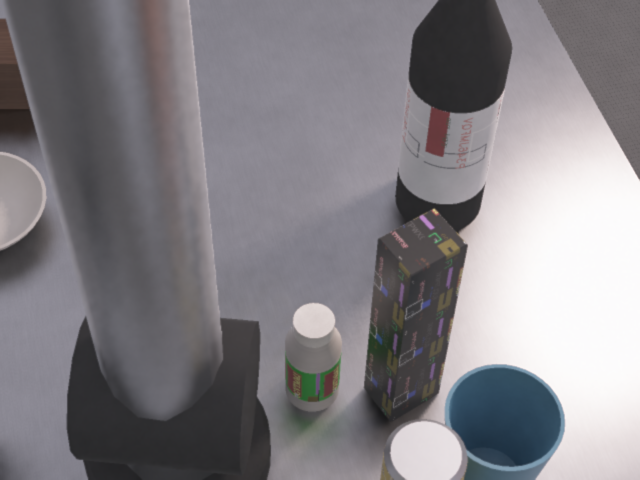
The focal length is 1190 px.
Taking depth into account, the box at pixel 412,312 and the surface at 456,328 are eighteen centimetres apart.
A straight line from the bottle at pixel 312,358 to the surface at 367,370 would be six centimetres long.
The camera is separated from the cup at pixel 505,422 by eighty-seven centimetres.
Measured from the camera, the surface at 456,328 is ninety-seven centimetres away.
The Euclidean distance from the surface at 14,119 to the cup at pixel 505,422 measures fifty-three centimetres.
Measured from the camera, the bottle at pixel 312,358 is eighty-six centimetres away.
